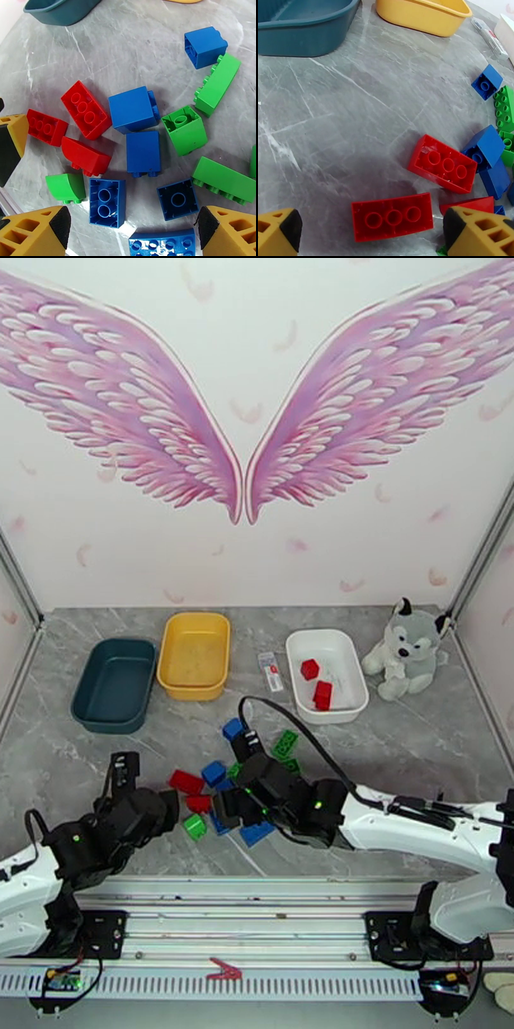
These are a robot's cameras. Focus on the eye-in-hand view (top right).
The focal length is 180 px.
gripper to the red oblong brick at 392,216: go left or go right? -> Right, I think.
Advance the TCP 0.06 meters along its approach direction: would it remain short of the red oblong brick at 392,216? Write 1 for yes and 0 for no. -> 0
